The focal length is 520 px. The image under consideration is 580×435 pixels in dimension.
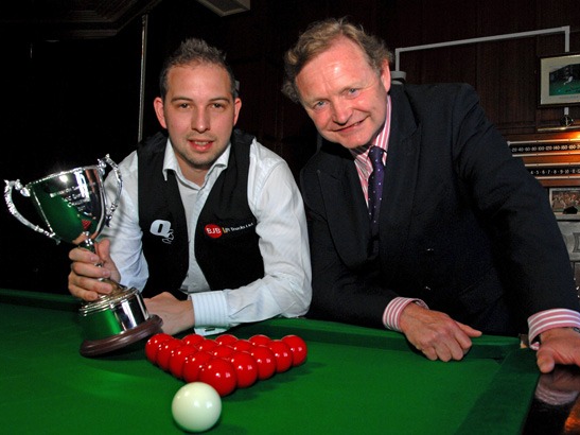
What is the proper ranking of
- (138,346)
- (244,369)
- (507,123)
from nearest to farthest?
(244,369) < (138,346) < (507,123)

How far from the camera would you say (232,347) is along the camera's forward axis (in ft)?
3.66

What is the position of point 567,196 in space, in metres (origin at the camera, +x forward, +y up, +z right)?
(5.26, 0.21, 2.82)

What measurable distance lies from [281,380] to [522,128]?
17.2 ft

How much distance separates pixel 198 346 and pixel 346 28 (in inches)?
43.6

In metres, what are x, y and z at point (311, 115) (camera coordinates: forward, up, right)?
(1.70, 0.33, 0.07)

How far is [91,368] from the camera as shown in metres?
1.12

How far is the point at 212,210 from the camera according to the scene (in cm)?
191

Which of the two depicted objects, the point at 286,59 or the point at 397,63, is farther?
the point at 397,63

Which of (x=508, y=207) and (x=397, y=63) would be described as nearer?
(x=508, y=207)

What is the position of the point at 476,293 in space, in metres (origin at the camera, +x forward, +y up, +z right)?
(1.66, -0.24, 0.60)

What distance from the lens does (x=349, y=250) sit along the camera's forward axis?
167cm

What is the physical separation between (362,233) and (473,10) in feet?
16.5

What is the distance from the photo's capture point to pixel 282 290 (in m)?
1.66

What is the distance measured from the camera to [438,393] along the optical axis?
3.04 ft

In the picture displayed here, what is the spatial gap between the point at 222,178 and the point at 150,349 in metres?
0.89

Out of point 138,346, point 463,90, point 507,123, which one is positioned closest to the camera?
point 138,346

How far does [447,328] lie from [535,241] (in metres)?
0.33

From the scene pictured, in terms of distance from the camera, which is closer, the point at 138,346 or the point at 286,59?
the point at 138,346

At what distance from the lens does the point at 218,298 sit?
155 cm

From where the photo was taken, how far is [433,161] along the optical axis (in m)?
1.59

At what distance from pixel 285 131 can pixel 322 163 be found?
4552mm

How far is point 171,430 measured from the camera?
2.57 feet
